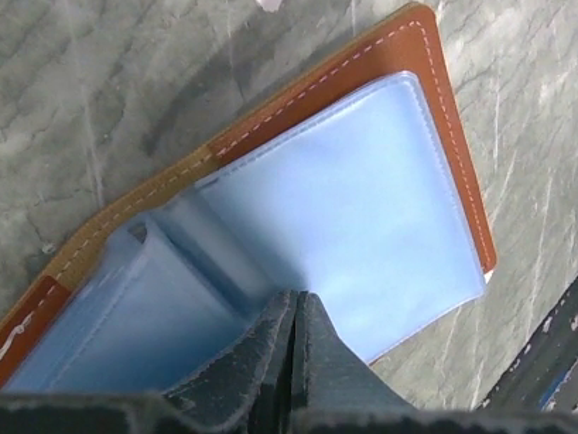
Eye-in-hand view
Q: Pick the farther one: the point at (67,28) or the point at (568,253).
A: the point at (568,253)
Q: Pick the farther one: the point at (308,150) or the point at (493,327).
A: the point at (493,327)
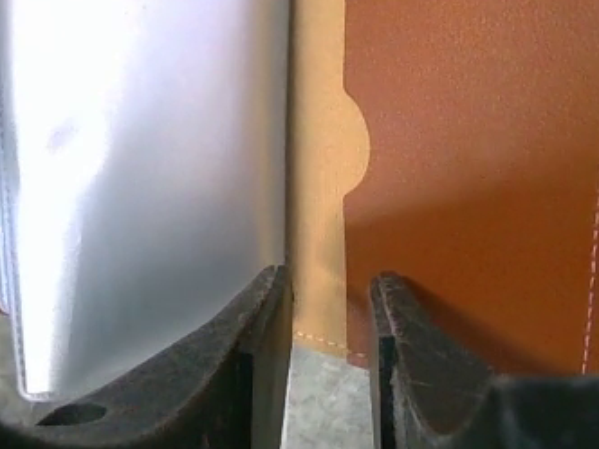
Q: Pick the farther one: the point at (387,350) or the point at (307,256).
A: the point at (307,256)
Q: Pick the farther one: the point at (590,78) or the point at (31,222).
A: the point at (31,222)
